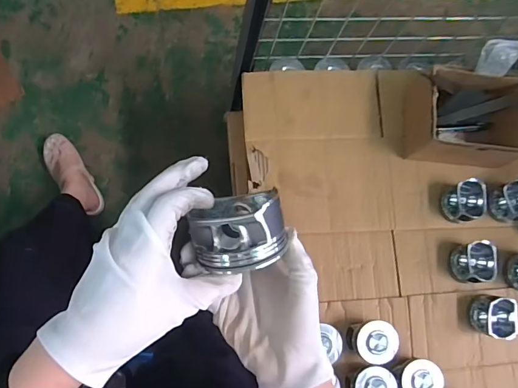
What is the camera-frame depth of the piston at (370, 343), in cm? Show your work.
Edge pixels: (347, 338), (399, 338)
Real size across the view ≈ 9.5 cm
Size in the image = 399 - 347 = 52 px
Focal length ≈ 400 px
Distance = focal length · real size / size in the image = 400 · 9.5 / 52 = 73.1 cm
